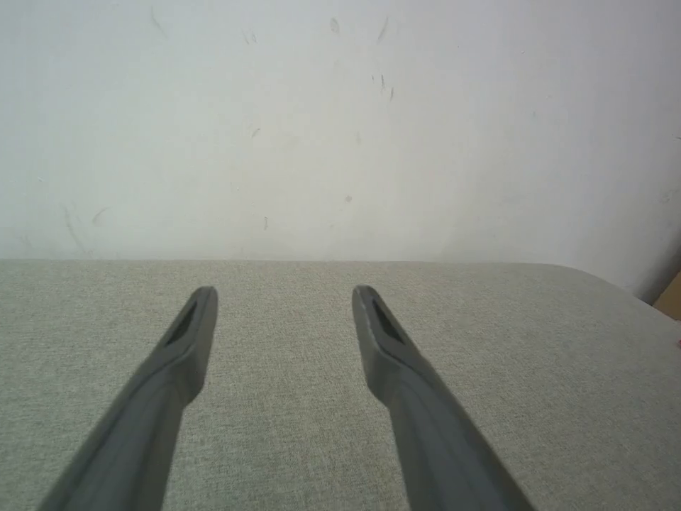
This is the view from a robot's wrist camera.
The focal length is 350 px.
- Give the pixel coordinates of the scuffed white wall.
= (299,106)
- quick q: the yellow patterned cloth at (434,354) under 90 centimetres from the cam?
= Not visible
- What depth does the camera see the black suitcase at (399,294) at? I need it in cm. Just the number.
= Black suitcase not visible
